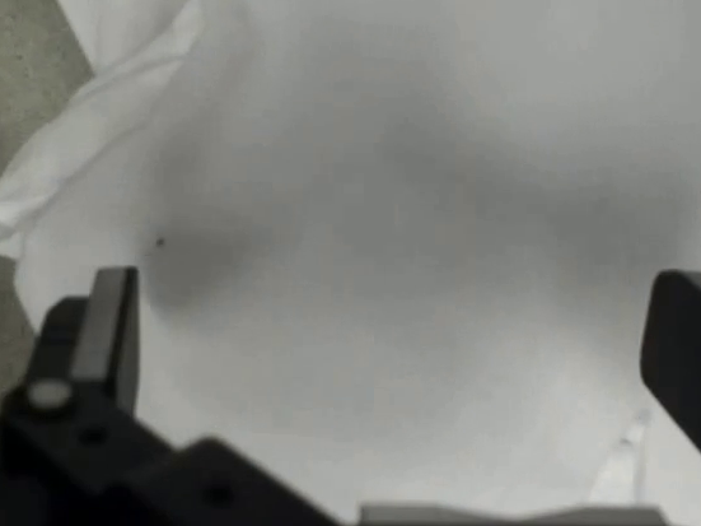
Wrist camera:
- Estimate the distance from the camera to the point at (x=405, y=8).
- approximately 17.6 cm
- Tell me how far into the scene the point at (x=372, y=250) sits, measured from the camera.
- approximately 18.5 cm
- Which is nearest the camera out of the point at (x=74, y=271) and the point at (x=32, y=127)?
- the point at (x=74, y=271)
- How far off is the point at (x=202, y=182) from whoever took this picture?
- approximately 17.6 cm
